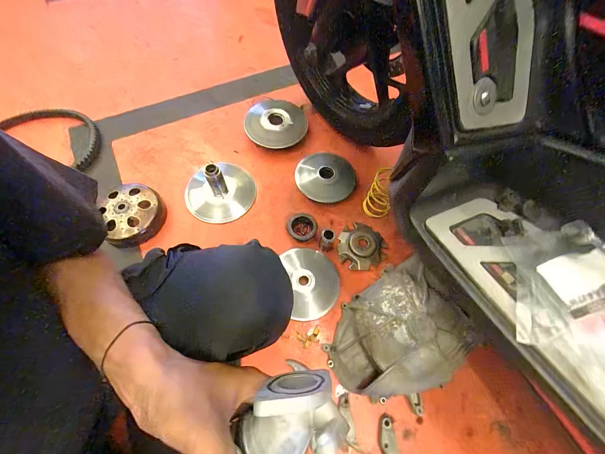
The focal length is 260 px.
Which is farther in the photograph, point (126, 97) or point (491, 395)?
point (126, 97)

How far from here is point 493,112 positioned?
7.87 inches

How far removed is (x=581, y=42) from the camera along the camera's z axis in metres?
0.19

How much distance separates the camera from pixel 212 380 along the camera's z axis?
7.65 inches

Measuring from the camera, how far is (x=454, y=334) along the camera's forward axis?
19.01 inches

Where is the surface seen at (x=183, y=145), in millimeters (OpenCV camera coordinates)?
(-356, -244, 790)

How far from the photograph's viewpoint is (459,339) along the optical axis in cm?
48.6

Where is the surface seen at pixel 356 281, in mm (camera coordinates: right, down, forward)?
(124, 125, 604)

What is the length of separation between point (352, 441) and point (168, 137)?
0.89m

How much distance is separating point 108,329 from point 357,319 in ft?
1.41

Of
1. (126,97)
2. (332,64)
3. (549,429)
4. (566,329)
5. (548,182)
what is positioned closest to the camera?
(566,329)

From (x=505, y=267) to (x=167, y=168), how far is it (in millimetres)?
771

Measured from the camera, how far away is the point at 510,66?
0.19 meters

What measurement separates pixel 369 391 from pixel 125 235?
24.31 inches

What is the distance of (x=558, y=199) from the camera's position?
27.1cm

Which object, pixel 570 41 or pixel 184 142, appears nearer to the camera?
pixel 570 41

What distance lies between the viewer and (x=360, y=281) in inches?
23.78

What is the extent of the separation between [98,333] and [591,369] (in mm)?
395

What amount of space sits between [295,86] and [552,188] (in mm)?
786

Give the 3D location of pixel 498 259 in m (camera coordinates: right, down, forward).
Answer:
(0.196, 0.032, 0.265)

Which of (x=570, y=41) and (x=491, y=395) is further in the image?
(x=491, y=395)

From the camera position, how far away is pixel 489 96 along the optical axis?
0.19m

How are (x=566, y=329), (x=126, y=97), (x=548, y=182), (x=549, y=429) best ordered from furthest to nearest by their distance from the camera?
1. (x=126, y=97)
2. (x=549, y=429)
3. (x=548, y=182)
4. (x=566, y=329)
